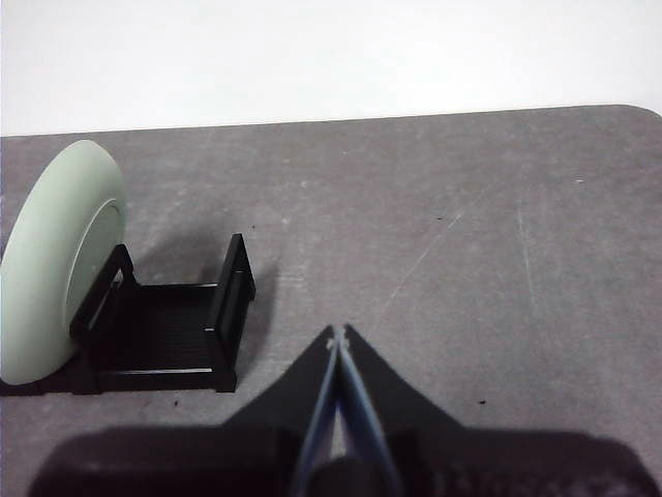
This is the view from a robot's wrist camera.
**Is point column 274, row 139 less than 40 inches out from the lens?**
yep

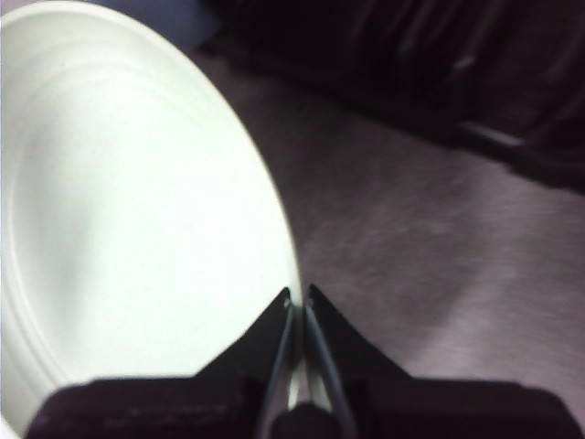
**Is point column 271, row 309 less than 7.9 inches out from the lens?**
yep

